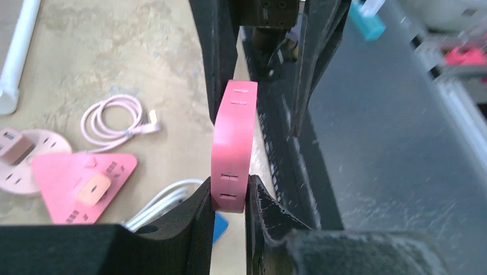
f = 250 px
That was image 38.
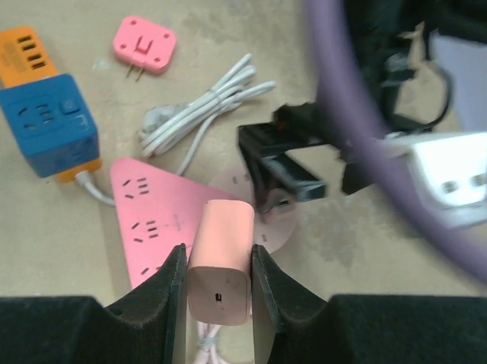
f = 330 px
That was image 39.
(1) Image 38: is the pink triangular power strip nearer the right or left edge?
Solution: Left.
